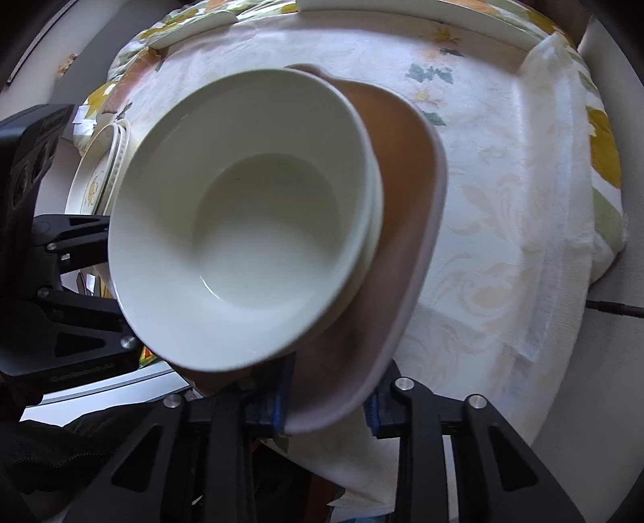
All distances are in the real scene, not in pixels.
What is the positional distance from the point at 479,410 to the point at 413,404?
24 mm

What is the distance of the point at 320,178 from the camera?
0.391 feet

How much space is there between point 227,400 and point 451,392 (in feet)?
0.341

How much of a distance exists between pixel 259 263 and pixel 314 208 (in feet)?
0.127

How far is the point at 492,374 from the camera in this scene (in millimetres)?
96

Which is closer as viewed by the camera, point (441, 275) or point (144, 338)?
point (144, 338)

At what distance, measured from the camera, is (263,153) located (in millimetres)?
126

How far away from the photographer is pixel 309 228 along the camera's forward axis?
0.393 ft

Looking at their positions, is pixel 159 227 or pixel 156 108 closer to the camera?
pixel 159 227

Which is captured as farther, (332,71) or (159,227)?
(332,71)

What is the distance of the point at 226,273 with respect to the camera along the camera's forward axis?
12.3cm

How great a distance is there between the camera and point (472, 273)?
10.7cm

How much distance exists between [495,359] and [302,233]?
11.8 centimetres

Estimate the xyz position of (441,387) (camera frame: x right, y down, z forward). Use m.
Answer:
(0.060, 0.058, 0.105)

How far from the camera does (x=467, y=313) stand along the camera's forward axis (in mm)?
106

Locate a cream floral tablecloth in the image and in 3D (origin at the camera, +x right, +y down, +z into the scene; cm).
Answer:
[502,221], at (9.6, -2.7, 10.3)

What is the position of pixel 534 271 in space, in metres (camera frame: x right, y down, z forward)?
(0.111, 0.000, 0.094)

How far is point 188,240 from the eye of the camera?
0.415 ft
